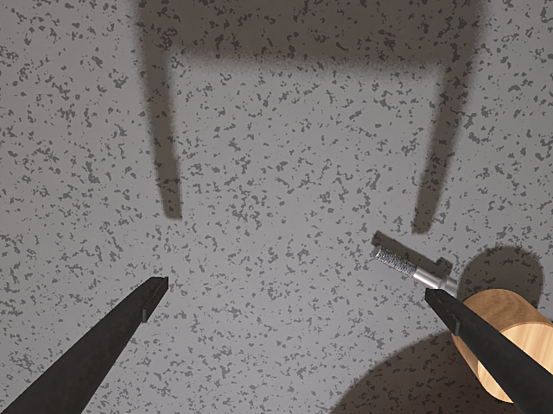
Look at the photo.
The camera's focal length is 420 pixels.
Query: Say the depth of the point at (411, 116).
Result: 0.164 m.
Query: The bolt at pixel (416, 271) is less than 0.3 m from camera, true?
Result: Yes.
Query: The bolt at pixel (416, 271) is how far from the cylinder at pixel (515, 327)?
Result: 0.040 m.
Query: Could you figure out which of the cylinder at pixel (515, 327) and the point at (150, 272) is farther away?
Result: The point at (150, 272).
